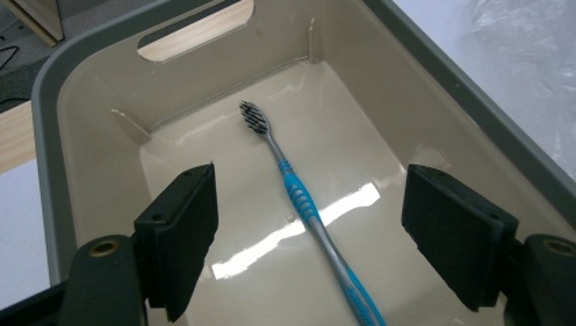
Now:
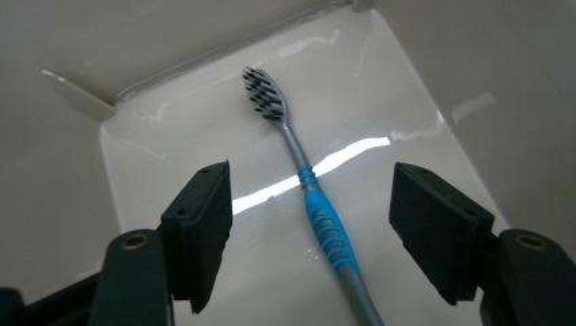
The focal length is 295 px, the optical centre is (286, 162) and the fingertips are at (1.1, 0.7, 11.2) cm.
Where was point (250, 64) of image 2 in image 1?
[244, 99]
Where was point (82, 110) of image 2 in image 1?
[130, 136]
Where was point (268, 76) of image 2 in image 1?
[256, 106]
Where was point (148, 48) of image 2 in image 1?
[176, 93]
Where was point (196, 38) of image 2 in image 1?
[206, 86]
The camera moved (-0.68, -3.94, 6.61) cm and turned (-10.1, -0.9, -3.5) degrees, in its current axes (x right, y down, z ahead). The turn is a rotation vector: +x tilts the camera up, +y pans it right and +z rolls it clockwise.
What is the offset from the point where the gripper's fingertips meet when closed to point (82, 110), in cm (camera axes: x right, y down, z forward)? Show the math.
Same point in image 1: (130, 136)
Lens distortion: small
Without the rotation = (130, 136) rotated by (10.1, 0.9, 3.5) degrees = (134, 73)
Shift in x = 134 - 82 = 52 px
Pixels from centre = 134 - 286 = -152 px
Depth = (focal length × move right - pixels from centre × move ahead) / shift = (295 × (-0.68) - (-152) × 6.61) / 52 = (-200.6 - (-1004.72)) / 52 = 804.12 / 52 = 15.5 cm
Right of the camera ≈ -10.9 cm
Down from the camera ≈ -2.7 cm
From the fingertips = (right, down, depth) - fingertips = (-10.9, -2.7, 15.5) - (1.1, 0.7, 11.2) = (-12.0, -3.4, 4.3) cm
Is that point where the fingertips would close? no
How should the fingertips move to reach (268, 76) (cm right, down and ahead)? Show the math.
Same point in image 1: (256, 106)
Lens distortion: small
Without the rotation = (256, 106) rotated by (10.1, 0.9, 3.5) degrees = (265, 48)
Shift in y = 48 - 76 = -28 px
Pixels from centre = 48 - 162 = -114 px
Depth = (focal length × move down - pixels from centre × move ahead) / shift = (295 × (-3.94) - (-114) × 6.61) / (-28) = (-1162.3 - (-753.54)) / (-28) = -408.76 / (-28) = 14.6 cm
Right of the camera = (x - centre x) × depth / focal length = (268 - 286) × 14.6 / 295 = -0.9 cm
Down from the camera = (y - centre y) × depth / focal length = (76 - 162) × 14.6 / 295 = -4.3 cm
From the fingertips = (right, down, depth) - fingertips = (-0.9, -4.3, 14.6) - (1.1, 0.7, 11.2) = (-2.0, -5.0, 3.4) cm
Is that point where the fingertips would close? no
